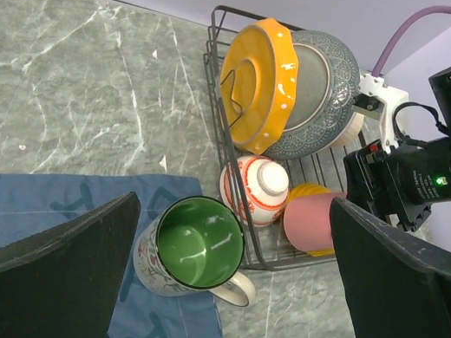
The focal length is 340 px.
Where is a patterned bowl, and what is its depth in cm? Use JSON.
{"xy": [328, 82], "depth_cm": 48.3}
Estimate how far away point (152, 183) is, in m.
0.470
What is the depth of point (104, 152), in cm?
46.2
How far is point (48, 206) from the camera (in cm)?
39.8
